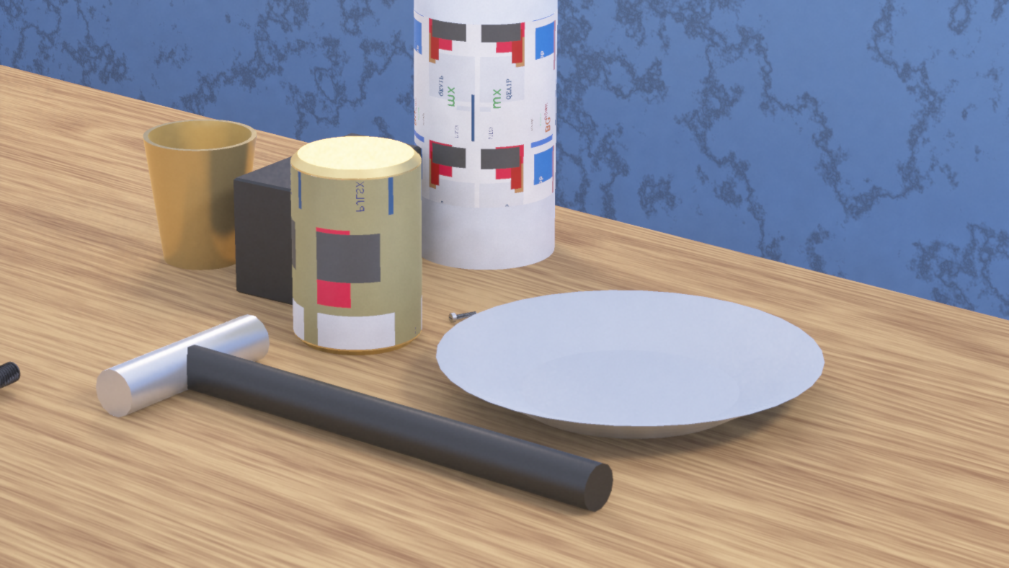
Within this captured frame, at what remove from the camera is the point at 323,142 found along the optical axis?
65.84 inches

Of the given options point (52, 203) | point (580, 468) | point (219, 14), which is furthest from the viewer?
point (219, 14)

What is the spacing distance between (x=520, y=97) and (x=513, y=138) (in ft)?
0.08

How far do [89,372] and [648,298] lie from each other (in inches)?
12.69

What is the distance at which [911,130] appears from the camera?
1932mm

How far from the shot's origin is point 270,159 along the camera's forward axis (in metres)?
2.02

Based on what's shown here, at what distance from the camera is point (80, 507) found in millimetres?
1453

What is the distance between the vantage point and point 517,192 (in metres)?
1.79

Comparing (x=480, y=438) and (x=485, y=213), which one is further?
(x=485, y=213)

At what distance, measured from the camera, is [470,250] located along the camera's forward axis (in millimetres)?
1799

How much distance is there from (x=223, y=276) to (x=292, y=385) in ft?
0.83

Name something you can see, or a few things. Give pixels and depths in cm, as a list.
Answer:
- cup (197, 188): 177.3 cm
- plate (630, 361): 164.0 cm

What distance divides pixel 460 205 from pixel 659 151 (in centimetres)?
31.8

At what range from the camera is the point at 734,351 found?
1640mm

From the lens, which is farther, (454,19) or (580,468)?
(454,19)

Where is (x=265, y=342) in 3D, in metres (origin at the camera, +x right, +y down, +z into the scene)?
(-0.134, 0.033, 1.636)

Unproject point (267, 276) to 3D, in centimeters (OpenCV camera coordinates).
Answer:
(-14.1, -0.4, 174.1)

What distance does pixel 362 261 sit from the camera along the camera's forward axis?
5.366ft
